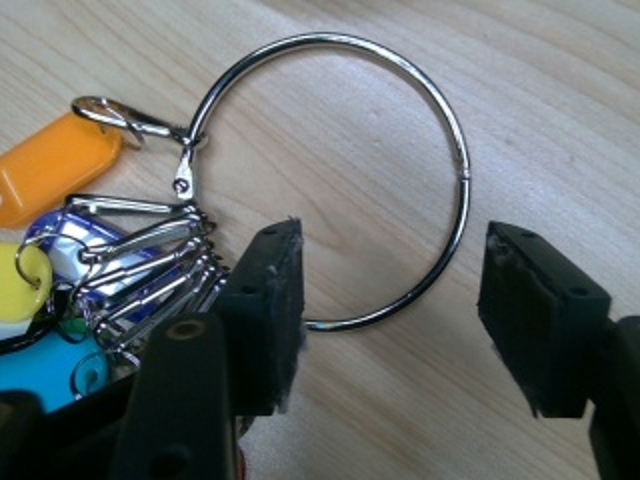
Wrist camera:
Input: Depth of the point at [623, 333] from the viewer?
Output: 63 mm.
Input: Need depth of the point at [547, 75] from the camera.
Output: 130 mm.
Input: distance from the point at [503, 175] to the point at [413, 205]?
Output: 29 mm.
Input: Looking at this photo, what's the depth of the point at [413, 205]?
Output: 131 mm.
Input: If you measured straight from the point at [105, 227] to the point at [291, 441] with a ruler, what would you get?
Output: 84 mm.
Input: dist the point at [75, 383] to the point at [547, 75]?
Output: 169 mm.
